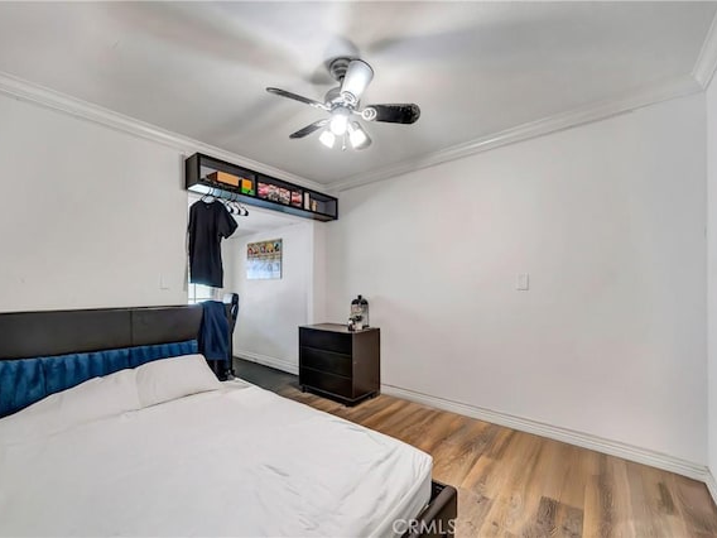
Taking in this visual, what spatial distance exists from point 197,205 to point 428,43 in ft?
7.51

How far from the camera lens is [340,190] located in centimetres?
389

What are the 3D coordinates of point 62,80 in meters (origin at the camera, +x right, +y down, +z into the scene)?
(-1.85, -1.18, 1.88)

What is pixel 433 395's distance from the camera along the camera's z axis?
3064 mm

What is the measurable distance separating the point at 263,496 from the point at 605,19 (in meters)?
2.56

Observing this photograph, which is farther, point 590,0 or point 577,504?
point 577,504

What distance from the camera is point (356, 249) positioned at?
3.71m

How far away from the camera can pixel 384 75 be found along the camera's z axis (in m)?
1.90

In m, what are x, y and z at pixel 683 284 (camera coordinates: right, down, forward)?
(2.06, 0.10, 2.02)

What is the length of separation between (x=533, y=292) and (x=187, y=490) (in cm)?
258

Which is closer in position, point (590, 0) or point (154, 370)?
point (590, 0)

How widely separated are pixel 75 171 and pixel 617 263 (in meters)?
3.86

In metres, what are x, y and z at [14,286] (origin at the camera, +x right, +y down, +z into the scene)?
(-2.15, 0.11, 1.87)

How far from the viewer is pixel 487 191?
2795mm

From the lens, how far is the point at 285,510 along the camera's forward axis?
101cm

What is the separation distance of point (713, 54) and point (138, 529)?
3.31 meters

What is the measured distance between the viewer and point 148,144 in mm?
2472

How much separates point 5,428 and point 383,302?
9.38 feet

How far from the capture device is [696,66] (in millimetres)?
1863

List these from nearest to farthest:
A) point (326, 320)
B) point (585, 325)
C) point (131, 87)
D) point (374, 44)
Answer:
point (374, 44)
point (131, 87)
point (585, 325)
point (326, 320)

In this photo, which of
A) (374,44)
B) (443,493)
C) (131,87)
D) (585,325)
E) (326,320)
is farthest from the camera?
(326,320)

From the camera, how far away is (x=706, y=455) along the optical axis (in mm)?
1926

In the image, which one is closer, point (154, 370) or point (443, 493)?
point (443, 493)
